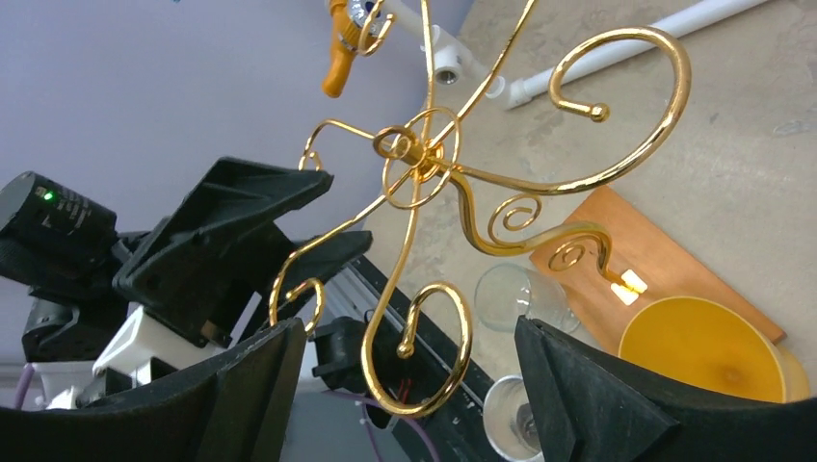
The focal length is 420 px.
Input: How far is the wooden board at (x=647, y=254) in front of your fingers, counting only the direction they point? A rough figure will do. Use a full sentence.
Output: The axial distance from the jaws to the wooden board is 18 centimetres.
Input: Is the gripper currently to the right of the wooden board, so that it must move left?
Output: no
Input: How far ahead of the fingertips is the yellow bowl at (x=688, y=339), measured along the gripper's pointing direction? A rough figure will do. Use a full sentence.
Output: Only counting the approach direction, the yellow bowl is forward of the fingertip plane by 7 centimetres.
Input: Is the yellow bowl located at the right of the gripper, in this picture?
Output: yes
